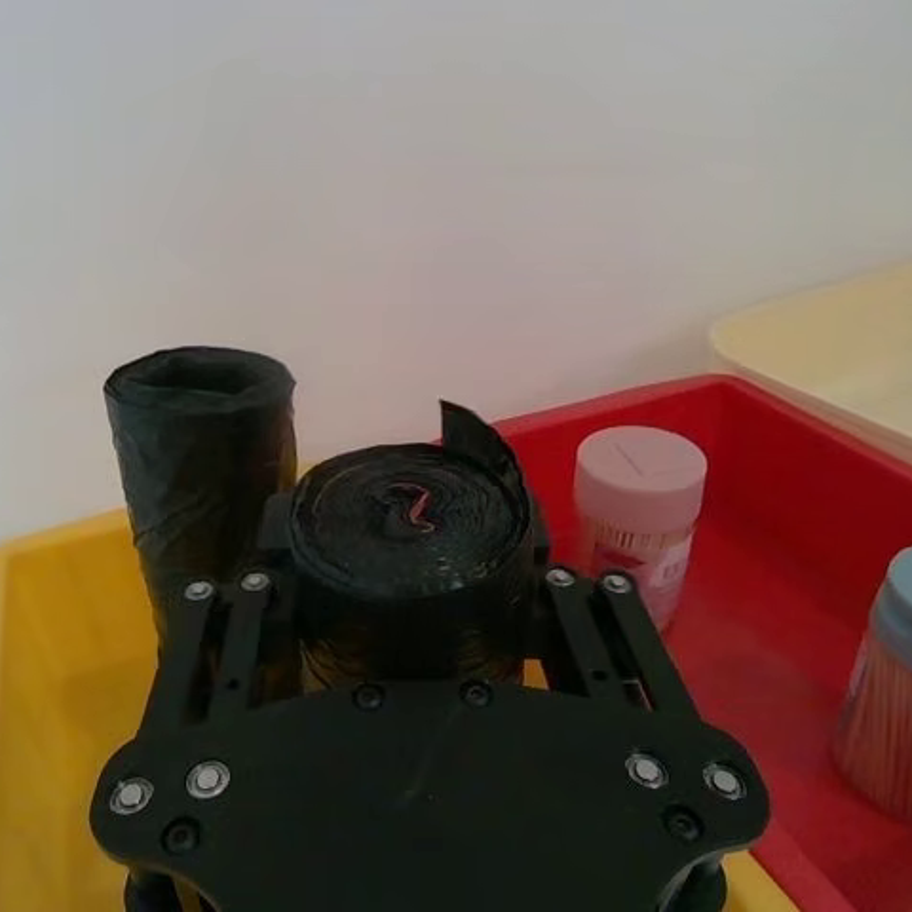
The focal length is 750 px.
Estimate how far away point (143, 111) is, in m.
0.333
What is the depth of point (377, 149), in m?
0.362
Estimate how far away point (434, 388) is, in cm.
44.2
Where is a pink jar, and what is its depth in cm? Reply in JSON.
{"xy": [641, 475], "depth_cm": 31.5}
